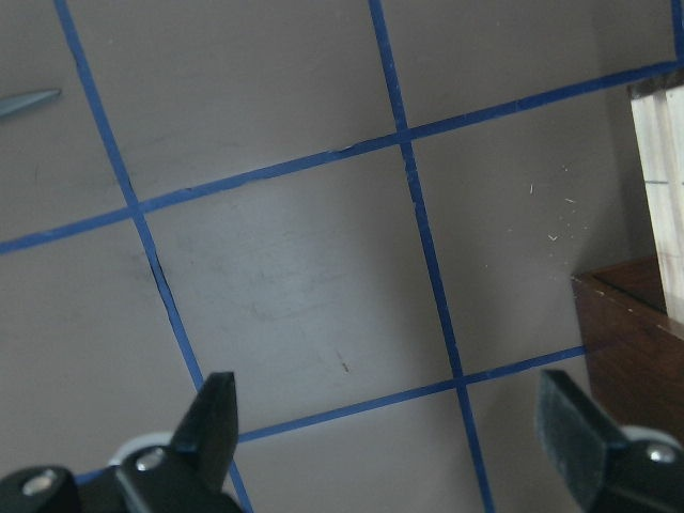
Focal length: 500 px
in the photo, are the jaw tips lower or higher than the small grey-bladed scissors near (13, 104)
lower
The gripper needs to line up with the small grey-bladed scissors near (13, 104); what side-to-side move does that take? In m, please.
0.289 m left
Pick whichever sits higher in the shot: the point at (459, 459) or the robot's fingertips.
the robot's fingertips
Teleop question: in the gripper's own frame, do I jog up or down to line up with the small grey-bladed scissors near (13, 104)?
up
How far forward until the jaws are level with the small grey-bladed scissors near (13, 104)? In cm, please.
26.2 cm
